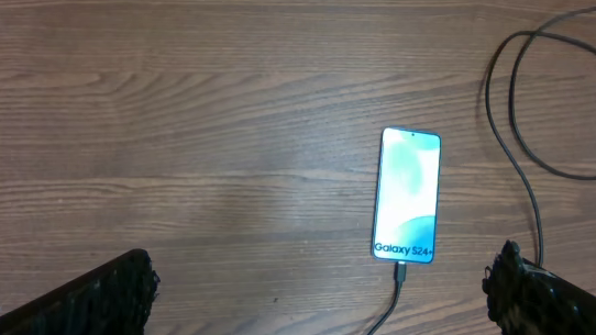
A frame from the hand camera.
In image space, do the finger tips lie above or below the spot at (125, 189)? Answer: below
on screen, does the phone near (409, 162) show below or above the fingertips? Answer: above
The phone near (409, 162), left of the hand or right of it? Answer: right
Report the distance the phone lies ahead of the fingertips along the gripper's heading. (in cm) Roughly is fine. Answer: 32
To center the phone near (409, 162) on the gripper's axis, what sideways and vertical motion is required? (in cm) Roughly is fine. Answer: right by 10, then down by 14
